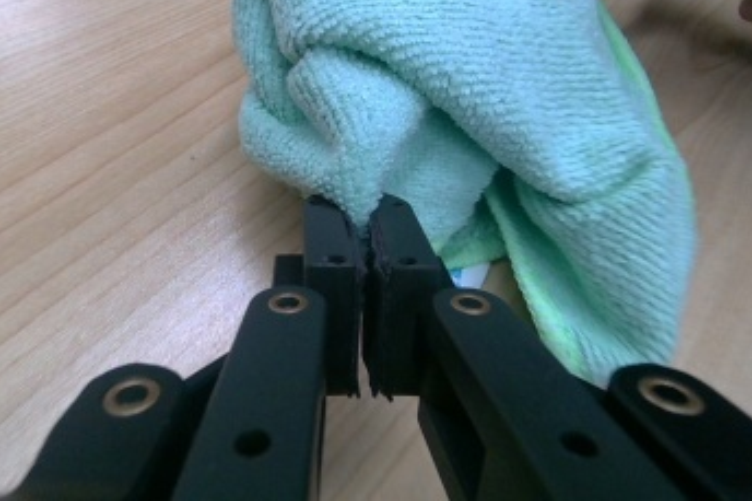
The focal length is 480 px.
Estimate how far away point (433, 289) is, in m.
0.08
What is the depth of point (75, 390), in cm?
10.8
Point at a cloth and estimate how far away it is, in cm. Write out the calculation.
Location: (471, 119)
Edge pixels: (285, 180), (689, 180)
Size in pixels = 689 − 285 = 404 px
Real size ≈ 8.7 cm
Distance from the camera = focal length × real size / size in pixels = 480 × 8.7 / 404 = 10.3 cm
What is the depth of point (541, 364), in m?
0.06
